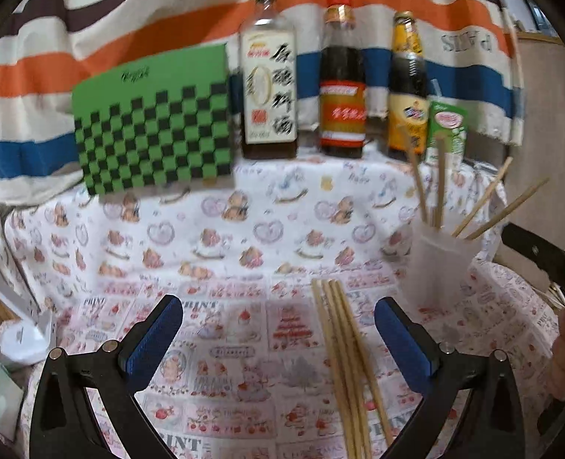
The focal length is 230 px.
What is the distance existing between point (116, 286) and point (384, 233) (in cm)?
40.2

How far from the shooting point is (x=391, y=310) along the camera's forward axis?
91mm

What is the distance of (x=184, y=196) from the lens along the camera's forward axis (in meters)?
0.235

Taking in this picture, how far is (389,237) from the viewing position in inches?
12.47

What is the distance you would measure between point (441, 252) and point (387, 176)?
12.2 centimetres

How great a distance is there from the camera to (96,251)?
0.775ft

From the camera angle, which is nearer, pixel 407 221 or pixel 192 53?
pixel 192 53

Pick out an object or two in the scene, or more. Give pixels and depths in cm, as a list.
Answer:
- tabletop (218, 243): 27.3 cm

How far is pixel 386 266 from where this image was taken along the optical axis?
314 millimetres

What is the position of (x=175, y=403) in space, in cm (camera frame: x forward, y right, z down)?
(13.6, -9.0, 14.8)

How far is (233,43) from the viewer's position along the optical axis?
25.2 centimetres

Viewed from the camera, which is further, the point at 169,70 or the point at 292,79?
the point at 292,79

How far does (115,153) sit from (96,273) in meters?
0.189

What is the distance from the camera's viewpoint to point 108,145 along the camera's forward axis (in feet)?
0.554

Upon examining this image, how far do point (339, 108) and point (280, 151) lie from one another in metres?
0.093

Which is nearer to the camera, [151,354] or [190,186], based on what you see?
[151,354]

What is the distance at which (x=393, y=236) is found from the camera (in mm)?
316

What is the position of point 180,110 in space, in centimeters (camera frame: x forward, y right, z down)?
(17.3, -9.2, -10.9)
